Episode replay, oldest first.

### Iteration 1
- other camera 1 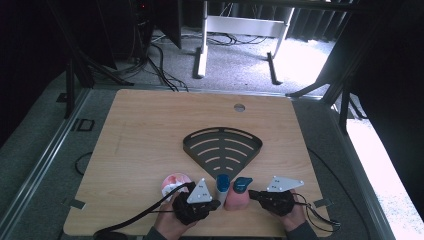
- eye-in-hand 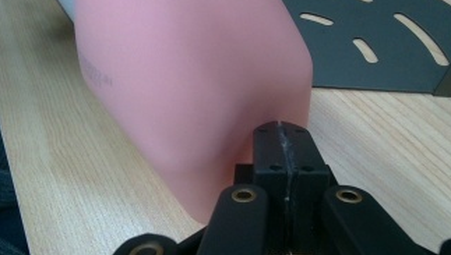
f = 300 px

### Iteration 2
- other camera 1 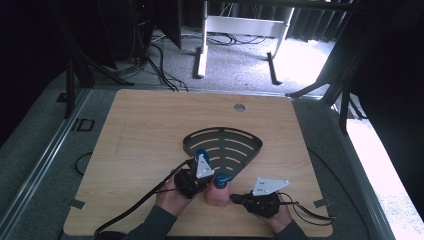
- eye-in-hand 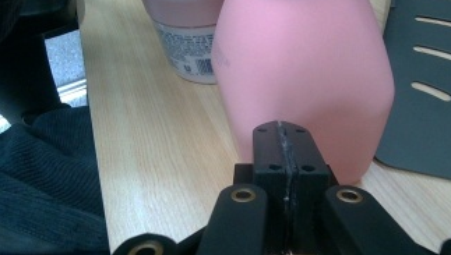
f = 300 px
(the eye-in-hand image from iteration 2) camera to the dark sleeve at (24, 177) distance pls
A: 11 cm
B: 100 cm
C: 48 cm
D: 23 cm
D
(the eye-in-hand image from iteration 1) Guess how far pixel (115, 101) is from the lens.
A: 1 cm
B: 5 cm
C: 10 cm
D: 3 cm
C
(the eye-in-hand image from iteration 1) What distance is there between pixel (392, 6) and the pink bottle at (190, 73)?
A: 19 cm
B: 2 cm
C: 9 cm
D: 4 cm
A
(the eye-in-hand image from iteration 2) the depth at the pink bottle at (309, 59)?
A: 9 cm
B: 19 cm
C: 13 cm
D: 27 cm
A
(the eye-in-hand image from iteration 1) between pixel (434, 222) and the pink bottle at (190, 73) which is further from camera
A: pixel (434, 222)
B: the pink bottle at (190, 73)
A
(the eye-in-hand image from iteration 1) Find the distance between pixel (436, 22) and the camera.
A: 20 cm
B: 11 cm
A
